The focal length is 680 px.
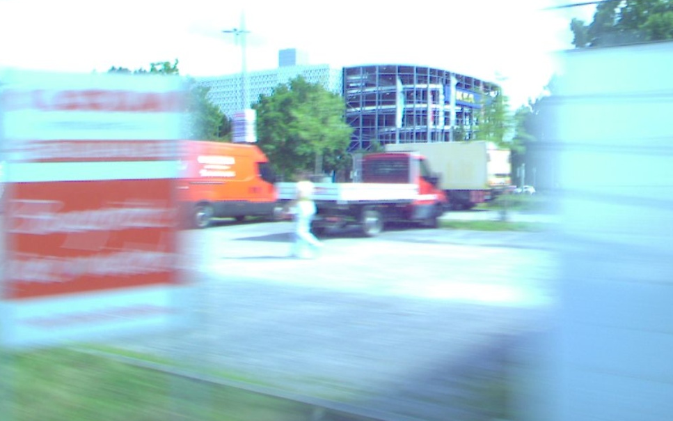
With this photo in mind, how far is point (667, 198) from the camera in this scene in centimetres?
276

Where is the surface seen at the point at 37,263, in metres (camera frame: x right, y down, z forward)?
(-1.32, 0.22, 3.26)

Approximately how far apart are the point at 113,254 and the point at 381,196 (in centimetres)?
1502

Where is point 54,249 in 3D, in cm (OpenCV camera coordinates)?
(-126, 16, 328)

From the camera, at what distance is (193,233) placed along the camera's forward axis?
11.7 feet

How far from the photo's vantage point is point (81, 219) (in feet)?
10.9

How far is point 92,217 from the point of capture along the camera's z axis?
335 centimetres

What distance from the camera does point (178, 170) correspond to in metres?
3.47

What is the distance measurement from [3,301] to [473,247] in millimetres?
9852

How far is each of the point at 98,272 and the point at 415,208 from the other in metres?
16.9

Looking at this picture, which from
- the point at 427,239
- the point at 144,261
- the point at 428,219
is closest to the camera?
the point at 144,261

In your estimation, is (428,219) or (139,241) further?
(428,219)

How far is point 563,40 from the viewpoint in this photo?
130 inches

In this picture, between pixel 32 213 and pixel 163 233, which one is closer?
pixel 32 213

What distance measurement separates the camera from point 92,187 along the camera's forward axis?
3.33 metres

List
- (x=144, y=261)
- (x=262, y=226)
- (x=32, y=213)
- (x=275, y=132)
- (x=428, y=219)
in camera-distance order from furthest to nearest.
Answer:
(x=275, y=132), (x=262, y=226), (x=428, y=219), (x=144, y=261), (x=32, y=213)

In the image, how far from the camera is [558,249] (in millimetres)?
3064

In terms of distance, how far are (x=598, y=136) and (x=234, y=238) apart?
51.9ft

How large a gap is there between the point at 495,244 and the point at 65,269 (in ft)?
44.6

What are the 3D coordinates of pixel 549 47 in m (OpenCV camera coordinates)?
(0.99, -0.73, 3.05)

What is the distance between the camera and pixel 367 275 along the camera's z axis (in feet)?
35.5

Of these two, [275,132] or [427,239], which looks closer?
[427,239]

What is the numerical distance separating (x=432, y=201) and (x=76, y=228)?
1769 centimetres
